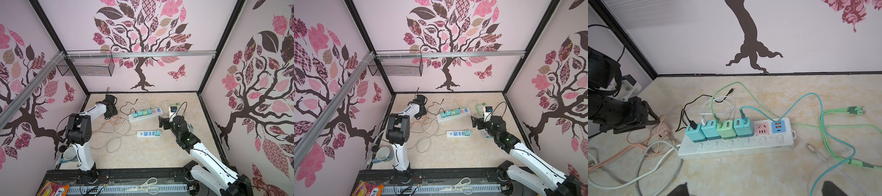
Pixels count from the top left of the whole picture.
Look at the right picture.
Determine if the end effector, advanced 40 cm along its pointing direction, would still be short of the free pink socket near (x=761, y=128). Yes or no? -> no
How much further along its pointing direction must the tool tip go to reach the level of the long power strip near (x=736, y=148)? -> The approach depth from the fingertips to the long power strip near (x=736, y=148) is about 20.5 cm.
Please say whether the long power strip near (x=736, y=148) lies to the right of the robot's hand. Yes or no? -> no
